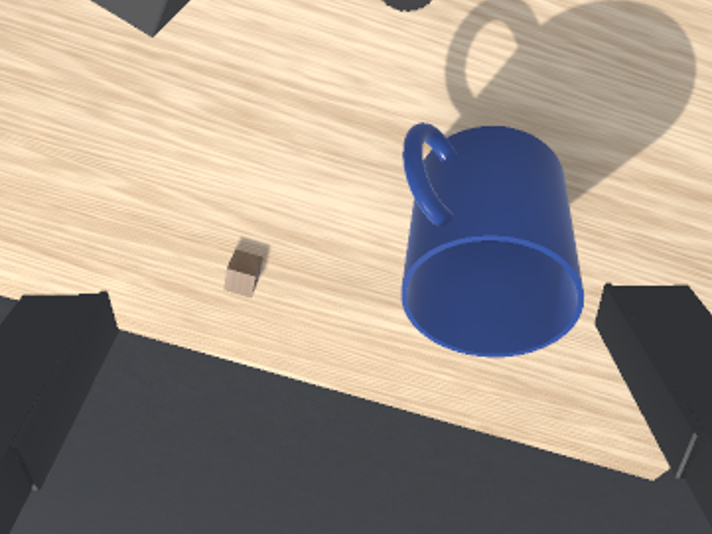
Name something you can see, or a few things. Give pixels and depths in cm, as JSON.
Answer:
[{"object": "mug", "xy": [490, 276], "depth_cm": 37.2}, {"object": "block", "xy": [243, 272], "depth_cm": 43.1}]

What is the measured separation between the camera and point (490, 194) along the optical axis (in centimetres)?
29.3

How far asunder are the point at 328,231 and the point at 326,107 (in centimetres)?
9.8

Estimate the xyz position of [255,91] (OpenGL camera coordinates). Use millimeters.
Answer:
(-59, 104, -346)

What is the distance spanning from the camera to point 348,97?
1.113 ft

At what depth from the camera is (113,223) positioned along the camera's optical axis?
0.446 m

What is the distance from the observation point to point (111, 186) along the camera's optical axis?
41.9 cm

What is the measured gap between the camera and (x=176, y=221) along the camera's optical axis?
1.422ft

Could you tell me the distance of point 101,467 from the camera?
2383mm

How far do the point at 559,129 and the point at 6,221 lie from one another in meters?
0.408

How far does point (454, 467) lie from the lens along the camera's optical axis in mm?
1943

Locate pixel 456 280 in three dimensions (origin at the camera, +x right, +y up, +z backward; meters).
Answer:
(0.062, -0.007, -0.367)

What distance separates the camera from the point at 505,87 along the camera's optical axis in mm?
319
